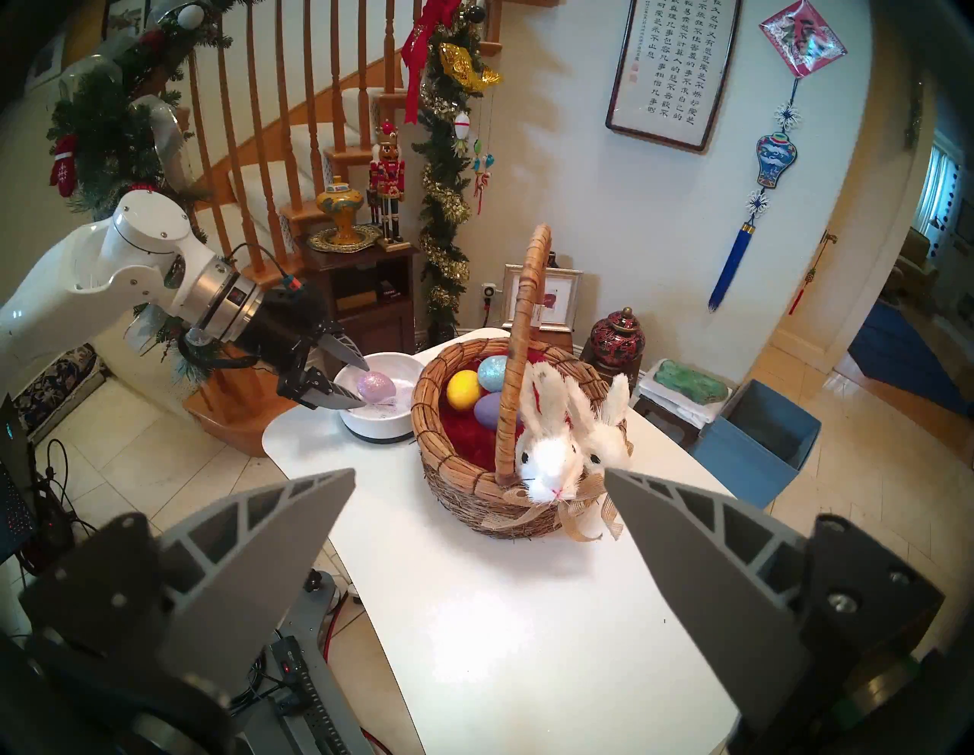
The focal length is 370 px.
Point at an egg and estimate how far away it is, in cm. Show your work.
Location: (376, 386)
Edge pixels: (365, 372), (386, 402)
Apparent size = sqrt((386 - 365)**2 + (402 - 372)**2) = 37 px
Physical size ~ 4.9 cm
Depth = focal length * physical size / apparent size = 370 * 4.9 / 37 = 49.0 cm
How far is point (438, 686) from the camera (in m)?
0.28
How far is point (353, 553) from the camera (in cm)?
37.0
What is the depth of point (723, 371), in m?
1.45
